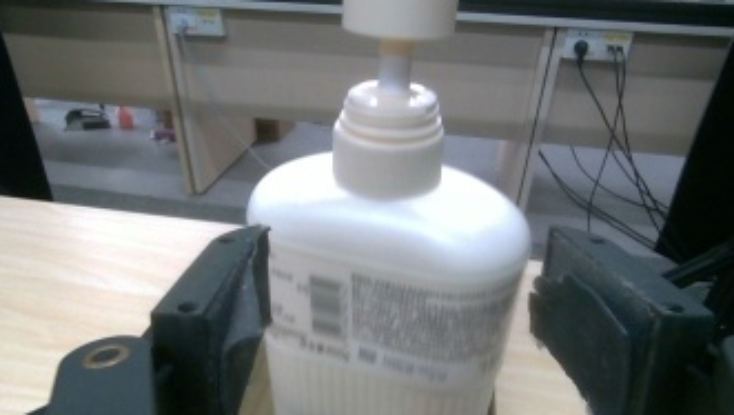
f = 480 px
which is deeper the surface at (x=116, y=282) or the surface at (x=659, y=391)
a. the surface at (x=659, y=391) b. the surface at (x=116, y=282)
b
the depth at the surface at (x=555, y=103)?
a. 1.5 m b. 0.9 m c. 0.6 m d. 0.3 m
a
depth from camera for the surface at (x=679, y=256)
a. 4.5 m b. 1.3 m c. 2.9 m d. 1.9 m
b
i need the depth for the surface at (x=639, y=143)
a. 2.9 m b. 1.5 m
b
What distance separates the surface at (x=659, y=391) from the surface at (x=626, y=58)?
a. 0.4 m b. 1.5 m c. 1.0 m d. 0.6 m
b
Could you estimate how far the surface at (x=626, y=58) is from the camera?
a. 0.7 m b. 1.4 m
b
